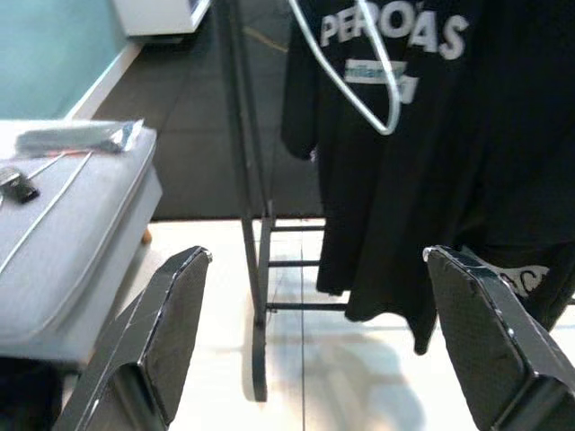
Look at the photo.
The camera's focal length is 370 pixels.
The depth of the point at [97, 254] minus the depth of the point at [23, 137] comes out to -16.2 cm.
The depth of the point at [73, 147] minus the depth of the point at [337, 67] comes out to 35.1 cm.
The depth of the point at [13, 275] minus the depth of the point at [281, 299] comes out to -39.0 cm.
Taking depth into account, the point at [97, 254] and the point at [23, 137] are 38.4 cm apart.
